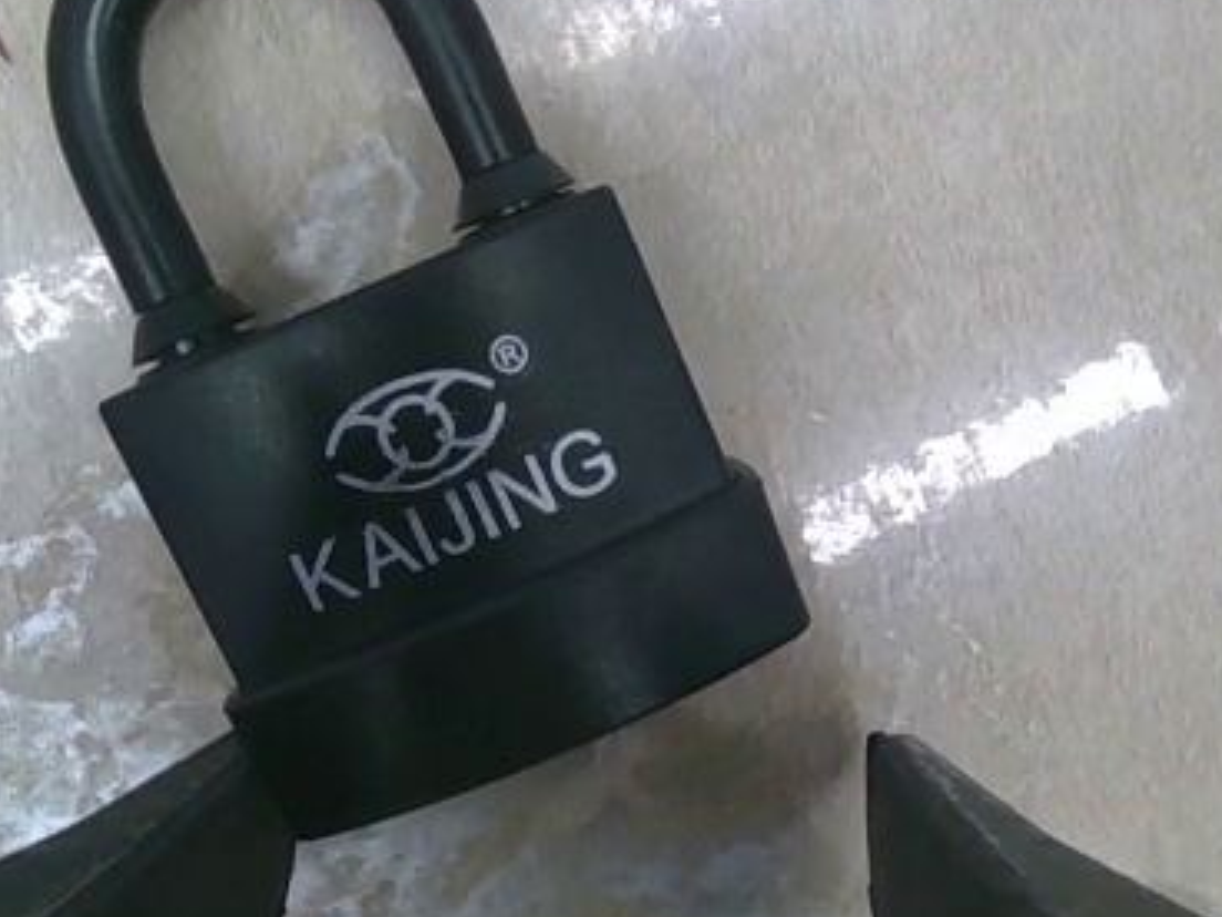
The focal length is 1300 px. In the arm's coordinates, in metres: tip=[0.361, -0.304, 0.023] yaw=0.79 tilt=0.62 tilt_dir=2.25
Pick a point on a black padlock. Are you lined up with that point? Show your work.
Black padlock: at (469, 536)
Spot straight below the gripper: (575, 736)
Gap right in the picture ≈ -0.011 m
Gap up in the picture ≈ 0.031 m
Picture right, in the arm's axes = (cos(yaw), sin(yaw)) = (cos(0.79), sin(0.79)) = (0.704, 0.710)
Picture up, in the arm's axes = (-sin(yaw), cos(yaw)) = (-0.710, 0.704)
Move = gap right × picture right + gap up × picture up = -0.011 × (0.704, 0.710) + 0.031 × (-0.710, 0.704) = (-0.030, 0.014) m
New position = tip + move = (0.361, -0.304) + (-0.030, 0.014) = (0.331, -0.290) m
Distance to move = √((-0.030)² + 0.014²) = 0.033 m
Lined up (within 0.02 m)? 0.033 ≥ 0.02, so no
